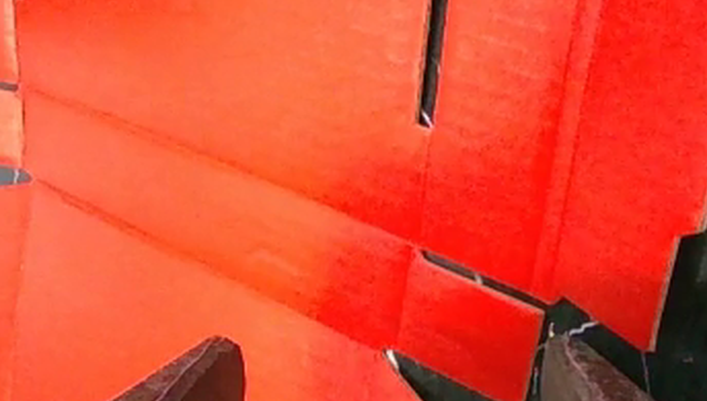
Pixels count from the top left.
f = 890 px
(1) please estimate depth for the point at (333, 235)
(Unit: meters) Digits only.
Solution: 0.177
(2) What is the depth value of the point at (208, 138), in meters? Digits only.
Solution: 0.194
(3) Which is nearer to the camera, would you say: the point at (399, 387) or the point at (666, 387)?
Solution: point at (666, 387)
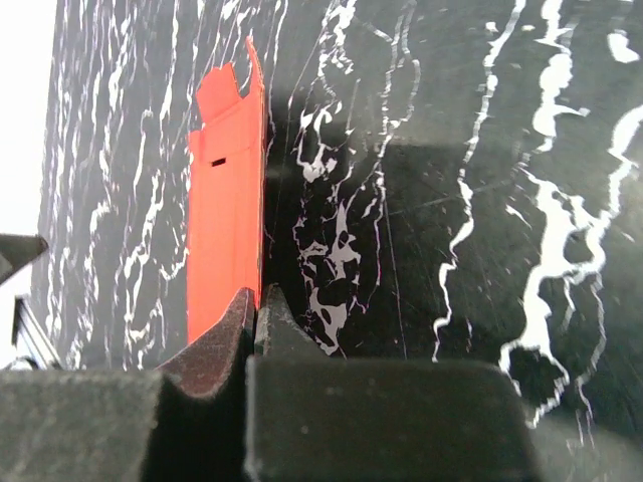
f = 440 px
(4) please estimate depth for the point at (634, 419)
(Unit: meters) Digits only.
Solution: 0.149
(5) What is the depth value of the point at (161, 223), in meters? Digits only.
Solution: 0.366
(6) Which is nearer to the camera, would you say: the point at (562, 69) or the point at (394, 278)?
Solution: point at (562, 69)
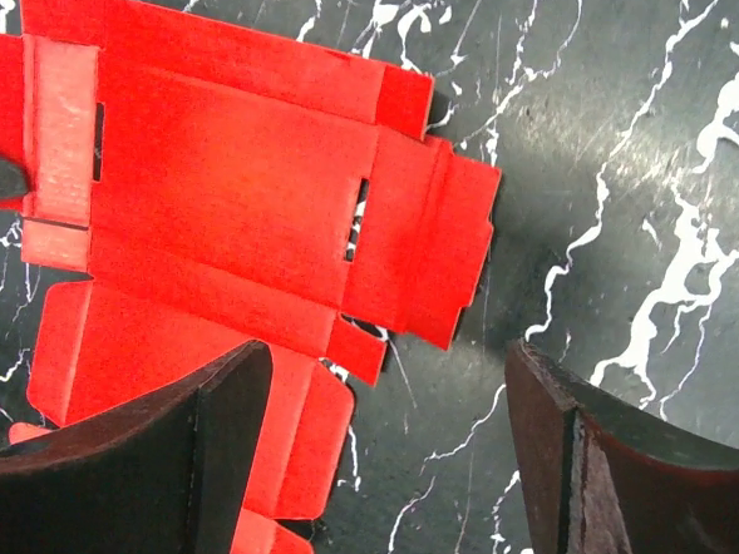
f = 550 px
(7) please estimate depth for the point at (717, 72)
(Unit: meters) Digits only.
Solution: 0.173
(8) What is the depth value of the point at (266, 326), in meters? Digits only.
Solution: 0.244
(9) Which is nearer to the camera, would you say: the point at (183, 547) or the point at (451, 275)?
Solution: point at (183, 547)
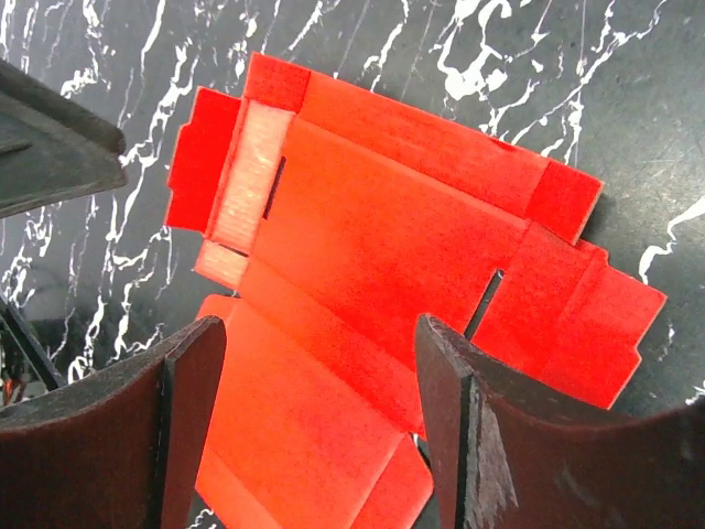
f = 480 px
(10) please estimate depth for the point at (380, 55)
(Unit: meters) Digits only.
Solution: 0.215
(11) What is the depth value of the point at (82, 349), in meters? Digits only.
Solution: 0.366
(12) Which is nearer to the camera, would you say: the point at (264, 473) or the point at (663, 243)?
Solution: point at (663, 243)
